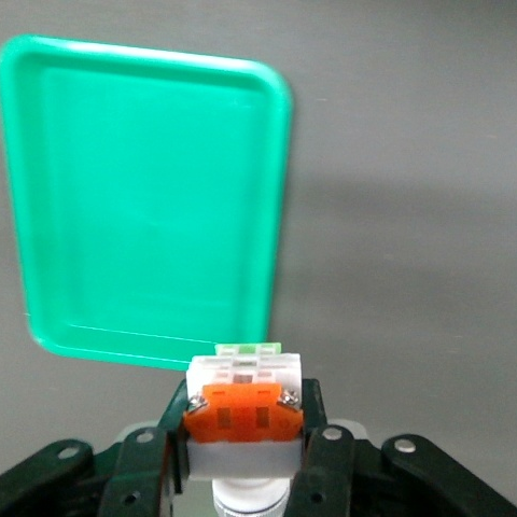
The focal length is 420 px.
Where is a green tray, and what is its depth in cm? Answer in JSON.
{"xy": [145, 153], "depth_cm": 41.8}
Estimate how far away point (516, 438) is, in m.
0.535
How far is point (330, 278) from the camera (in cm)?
46.3
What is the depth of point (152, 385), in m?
0.527
